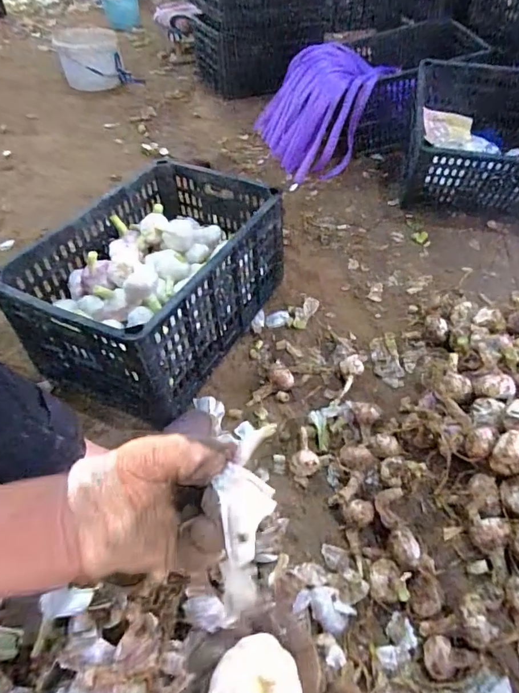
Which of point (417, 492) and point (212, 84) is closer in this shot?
point (417, 492)

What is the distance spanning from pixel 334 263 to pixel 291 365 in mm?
316

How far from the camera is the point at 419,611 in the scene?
573mm

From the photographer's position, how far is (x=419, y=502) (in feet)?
2.173

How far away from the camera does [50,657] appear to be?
21.76 inches

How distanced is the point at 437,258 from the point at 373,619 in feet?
2.540

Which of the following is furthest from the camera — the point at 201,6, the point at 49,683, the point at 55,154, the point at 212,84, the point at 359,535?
the point at 212,84

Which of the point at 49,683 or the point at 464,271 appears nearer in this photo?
the point at 49,683

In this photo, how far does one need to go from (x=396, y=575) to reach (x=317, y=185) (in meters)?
1.013

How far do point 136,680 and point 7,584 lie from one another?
28.5 centimetres

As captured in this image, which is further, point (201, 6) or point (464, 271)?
point (201, 6)

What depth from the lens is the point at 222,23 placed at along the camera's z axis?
1614mm

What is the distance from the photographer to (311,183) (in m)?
1.260

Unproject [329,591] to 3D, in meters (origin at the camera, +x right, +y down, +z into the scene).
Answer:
(0.094, 0.309, 0.600)

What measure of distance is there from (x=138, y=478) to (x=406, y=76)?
1.285m

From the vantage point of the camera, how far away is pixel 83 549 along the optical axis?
0.293 meters

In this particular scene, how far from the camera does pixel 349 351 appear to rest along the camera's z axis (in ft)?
2.767

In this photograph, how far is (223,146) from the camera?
1.492 m

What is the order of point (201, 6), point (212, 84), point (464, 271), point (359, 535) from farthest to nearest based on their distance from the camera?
point (212, 84) > point (201, 6) > point (464, 271) > point (359, 535)

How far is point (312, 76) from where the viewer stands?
126.8 cm

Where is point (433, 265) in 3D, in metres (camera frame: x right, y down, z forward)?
(0.419, -0.196, 1.019)

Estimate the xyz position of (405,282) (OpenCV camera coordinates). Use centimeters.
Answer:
(33.4, -14.7, 97.9)

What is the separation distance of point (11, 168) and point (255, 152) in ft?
2.432
